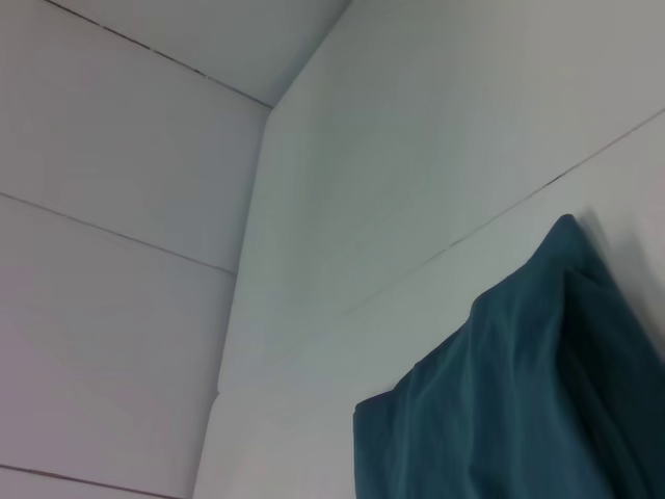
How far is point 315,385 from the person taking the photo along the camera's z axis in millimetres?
697

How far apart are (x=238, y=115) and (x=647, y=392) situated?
41.83 inches

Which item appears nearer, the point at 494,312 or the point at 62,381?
the point at 494,312

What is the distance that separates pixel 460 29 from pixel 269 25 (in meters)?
0.540

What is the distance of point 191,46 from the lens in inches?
46.42

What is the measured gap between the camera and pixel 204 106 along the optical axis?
122.2 centimetres

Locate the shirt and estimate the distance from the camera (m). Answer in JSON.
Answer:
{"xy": [520, 416], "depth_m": 0.338}

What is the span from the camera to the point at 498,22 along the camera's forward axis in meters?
0.613

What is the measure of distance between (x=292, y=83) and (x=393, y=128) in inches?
21.31

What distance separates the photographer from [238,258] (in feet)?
3.743

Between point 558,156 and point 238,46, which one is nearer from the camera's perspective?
point 558,156

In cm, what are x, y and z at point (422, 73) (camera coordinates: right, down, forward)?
(9.6, -20.5, 72.6)

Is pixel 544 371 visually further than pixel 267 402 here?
No

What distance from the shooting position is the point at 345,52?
100.5 centimetres

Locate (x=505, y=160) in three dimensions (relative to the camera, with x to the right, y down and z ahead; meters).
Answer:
(0.138, -0.075, 0.524)

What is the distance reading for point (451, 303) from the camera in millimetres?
523

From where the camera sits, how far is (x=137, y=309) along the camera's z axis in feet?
3.313

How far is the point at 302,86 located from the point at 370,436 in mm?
775
